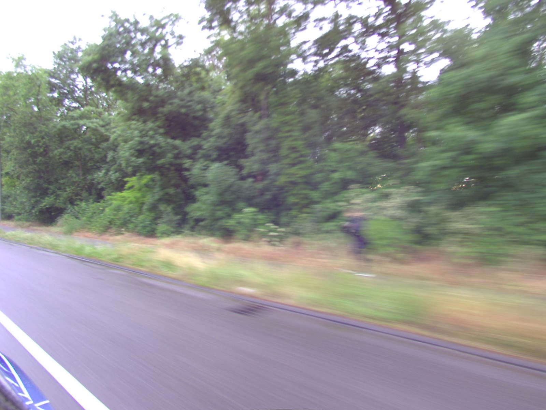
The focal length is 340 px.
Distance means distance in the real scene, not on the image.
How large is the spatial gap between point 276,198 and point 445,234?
8527mm

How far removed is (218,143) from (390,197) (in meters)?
11.5

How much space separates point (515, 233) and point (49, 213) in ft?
122

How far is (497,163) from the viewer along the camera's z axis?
906 cm

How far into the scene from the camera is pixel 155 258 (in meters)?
10.2

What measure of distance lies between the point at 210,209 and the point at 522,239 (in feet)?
41.3

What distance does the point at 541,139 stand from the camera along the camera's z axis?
30.1ft

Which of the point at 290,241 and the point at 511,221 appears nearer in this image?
the point at 511,221

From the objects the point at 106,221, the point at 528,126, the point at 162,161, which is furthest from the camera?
the point at 106,221

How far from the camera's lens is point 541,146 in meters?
9.32

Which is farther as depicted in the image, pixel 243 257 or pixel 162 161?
pixel 162 161

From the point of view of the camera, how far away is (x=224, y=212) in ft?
54.8

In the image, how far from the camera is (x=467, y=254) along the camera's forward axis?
31.6 ft

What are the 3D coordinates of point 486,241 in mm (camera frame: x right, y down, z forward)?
(5450, 889, 8511)

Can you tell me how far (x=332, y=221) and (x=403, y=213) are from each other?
3753mm

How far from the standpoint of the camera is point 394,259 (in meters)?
9.88

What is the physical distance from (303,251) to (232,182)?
6206 mm

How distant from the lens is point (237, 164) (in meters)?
22.5

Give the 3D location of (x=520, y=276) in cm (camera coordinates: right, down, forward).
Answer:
(551, 154, 741)

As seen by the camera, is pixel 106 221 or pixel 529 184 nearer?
pixel 529 184

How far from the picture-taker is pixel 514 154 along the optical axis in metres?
9.04

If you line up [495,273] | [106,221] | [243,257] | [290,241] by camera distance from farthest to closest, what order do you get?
1. [106,221]
2. [290,241]
3. [243,257]
4. [495,273]

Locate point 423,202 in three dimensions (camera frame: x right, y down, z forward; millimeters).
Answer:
(5602, -77, 12476)
